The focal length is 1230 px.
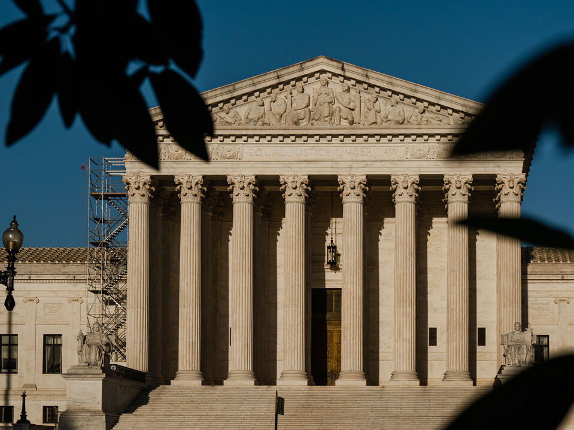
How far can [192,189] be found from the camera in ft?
178

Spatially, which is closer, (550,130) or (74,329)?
(550,130)

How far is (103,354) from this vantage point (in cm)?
4827

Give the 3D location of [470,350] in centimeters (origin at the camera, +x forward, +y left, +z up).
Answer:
(5521, -828, -612)

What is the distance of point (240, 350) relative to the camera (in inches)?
2125

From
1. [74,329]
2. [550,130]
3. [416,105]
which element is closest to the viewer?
[550,130]

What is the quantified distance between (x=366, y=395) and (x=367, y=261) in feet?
26.5

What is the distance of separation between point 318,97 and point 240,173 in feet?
15.8

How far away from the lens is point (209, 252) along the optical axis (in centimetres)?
5636

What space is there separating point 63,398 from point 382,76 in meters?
24.2

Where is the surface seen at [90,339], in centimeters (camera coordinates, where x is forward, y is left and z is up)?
(4847, 764, -487)

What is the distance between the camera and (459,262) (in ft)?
173

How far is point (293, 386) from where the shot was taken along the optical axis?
52.8m

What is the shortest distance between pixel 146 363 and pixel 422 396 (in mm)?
12092

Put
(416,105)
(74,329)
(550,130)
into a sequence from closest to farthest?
(550,130) < (416,105) < (74,329)

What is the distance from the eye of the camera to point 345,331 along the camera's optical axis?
53.9 metres

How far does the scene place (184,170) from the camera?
180 ft

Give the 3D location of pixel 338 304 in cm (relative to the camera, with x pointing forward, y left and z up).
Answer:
(5805, -243, -423)

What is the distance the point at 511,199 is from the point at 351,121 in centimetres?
782

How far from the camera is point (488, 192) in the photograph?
58295 mm

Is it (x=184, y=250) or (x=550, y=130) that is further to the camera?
(x=184, y=250)

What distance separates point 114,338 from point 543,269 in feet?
69.3
